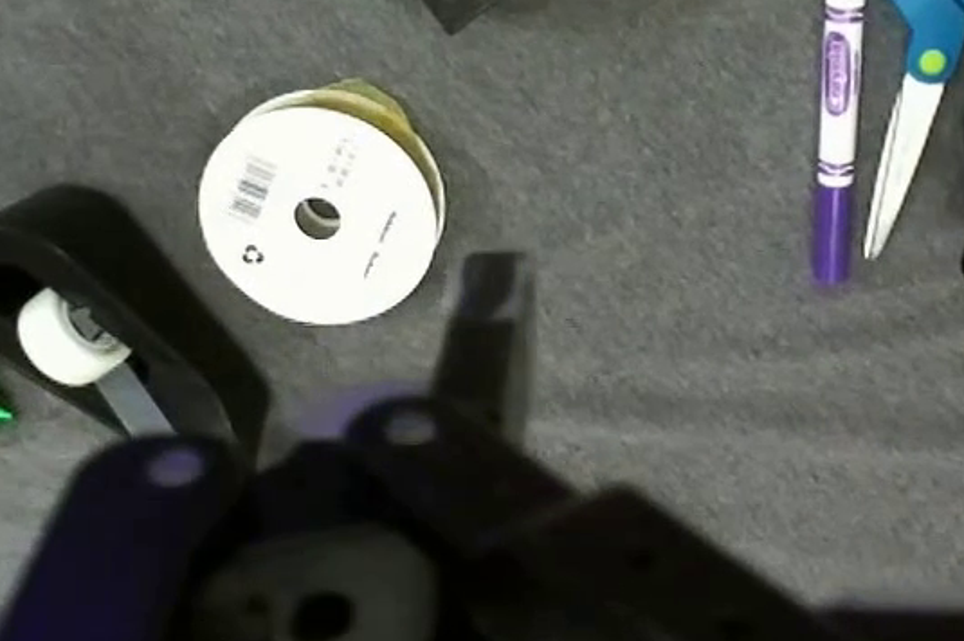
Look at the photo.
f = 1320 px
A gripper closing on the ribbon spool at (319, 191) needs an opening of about 0.106m.
